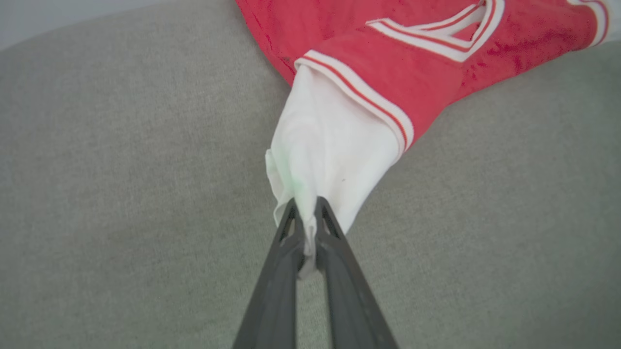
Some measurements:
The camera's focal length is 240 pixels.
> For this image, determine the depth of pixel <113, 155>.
0.197 meters
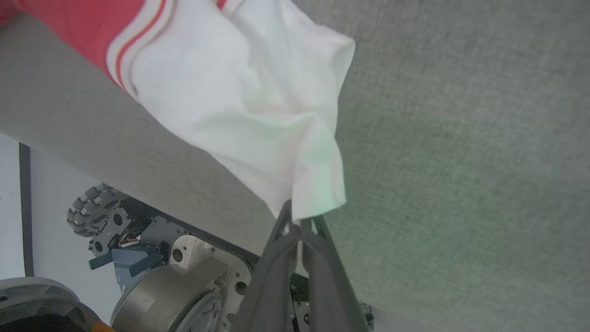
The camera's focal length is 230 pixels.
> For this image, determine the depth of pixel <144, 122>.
0.150 meters
